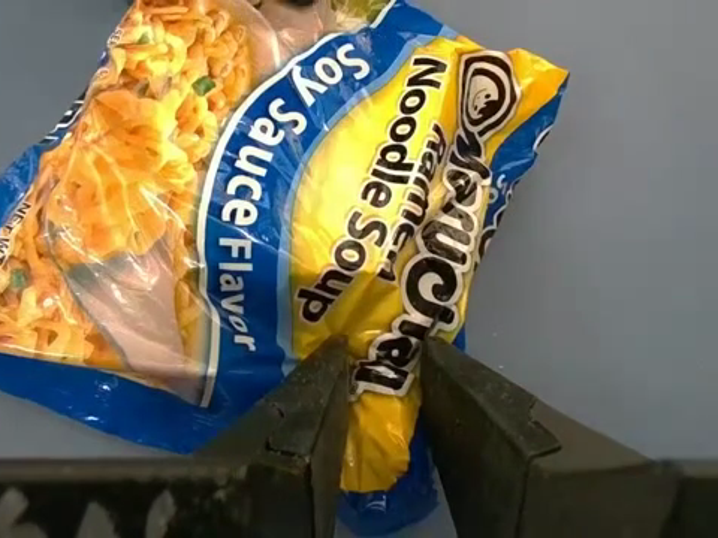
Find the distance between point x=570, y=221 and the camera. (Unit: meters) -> about 0.123 m
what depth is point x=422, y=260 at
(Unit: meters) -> about 0.093 m
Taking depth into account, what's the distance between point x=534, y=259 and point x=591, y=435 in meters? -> about 0.059 m
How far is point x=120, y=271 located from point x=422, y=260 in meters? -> about 0.055 m
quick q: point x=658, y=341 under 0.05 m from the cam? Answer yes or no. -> no
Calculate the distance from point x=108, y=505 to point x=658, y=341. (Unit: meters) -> about 0.117 m
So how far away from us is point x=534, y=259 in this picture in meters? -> about 0.118 m
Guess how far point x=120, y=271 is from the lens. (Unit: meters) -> about 0.085 m
